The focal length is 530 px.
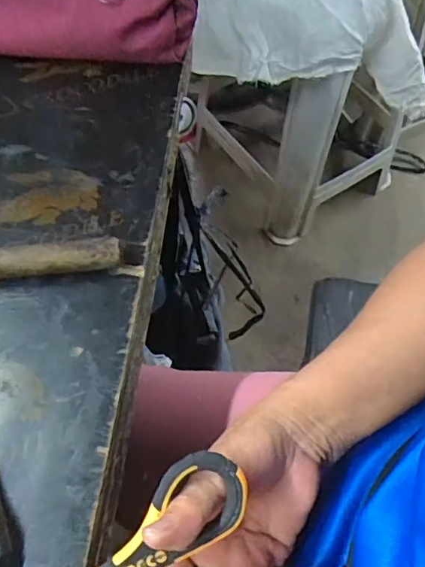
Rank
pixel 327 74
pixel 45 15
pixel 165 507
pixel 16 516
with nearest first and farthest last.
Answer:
pixel 165 507 < pixel 16 516 < pixel 45 15 < pixel 327 74

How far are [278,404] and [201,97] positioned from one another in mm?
1347

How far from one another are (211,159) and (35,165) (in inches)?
40.58

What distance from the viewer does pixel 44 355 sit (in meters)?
0.354

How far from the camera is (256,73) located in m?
0.923

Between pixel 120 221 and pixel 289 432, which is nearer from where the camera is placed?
pixel 289 432

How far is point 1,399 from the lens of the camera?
1.114 ft

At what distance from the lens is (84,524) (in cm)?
30.5

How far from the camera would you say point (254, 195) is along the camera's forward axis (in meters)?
1.400

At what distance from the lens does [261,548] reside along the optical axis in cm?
31.4

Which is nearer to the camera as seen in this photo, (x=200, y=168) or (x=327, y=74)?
(x=327, y=74)

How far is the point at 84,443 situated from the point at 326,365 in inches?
6.31

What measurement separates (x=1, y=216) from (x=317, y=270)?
959 mm

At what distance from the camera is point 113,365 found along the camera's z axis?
35.4 centimetres

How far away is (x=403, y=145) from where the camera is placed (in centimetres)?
138.1

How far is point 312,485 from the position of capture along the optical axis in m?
0.316

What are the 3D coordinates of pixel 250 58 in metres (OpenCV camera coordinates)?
(0.063, -0.379, 0.916)

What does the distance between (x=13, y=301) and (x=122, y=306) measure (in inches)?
3.00

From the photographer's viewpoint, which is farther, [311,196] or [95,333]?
[311,196]

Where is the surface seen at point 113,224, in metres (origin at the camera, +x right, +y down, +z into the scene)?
(-0.076, -0.045, 0.411)

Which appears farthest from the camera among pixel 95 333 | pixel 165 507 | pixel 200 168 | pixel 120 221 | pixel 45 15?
pixel 200 168

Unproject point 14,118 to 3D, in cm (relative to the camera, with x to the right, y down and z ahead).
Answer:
(-17.2, -14.3, 46.3)

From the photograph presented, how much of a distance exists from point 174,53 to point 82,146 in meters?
0.130
